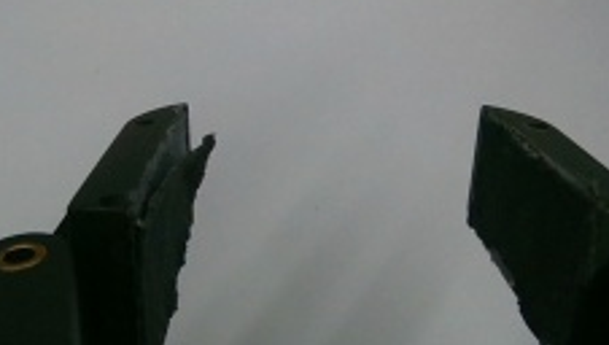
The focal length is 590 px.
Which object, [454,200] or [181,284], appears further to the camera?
[454,200]

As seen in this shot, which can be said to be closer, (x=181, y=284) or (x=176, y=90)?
(x=181, y=284)

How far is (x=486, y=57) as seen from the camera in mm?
231

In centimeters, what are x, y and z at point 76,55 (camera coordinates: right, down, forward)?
(-8.7, -4.5, 21.5)

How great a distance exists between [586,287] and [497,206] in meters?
0.022

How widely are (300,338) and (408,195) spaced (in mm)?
59

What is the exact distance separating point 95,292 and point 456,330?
13.0cm

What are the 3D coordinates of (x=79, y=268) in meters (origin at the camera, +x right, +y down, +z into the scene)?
(-0.028, 0.012, 0.072)

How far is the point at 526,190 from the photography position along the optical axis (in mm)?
86

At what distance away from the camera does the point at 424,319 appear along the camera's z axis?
178 millimetres

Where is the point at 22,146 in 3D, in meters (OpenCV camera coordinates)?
(-0.096, -0.009, 0.194)

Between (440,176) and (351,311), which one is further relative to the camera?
(440,176)

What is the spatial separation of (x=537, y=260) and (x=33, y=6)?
0.706 feet

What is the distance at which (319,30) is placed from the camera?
231 millimetres

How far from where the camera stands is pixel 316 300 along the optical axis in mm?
178

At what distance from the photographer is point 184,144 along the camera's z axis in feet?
0.322

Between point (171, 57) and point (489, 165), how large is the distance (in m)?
0.152

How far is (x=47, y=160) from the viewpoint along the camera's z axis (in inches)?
7.58

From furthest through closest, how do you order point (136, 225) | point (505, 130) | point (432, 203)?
1. point (432, 203)
2. point (505, 130)
3. point (136, 225)

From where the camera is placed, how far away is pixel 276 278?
0.590ft

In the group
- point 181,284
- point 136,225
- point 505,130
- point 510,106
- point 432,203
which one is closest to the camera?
point 136,225

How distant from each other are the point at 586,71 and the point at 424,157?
8.2 cm

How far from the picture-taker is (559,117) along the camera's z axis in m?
0.219
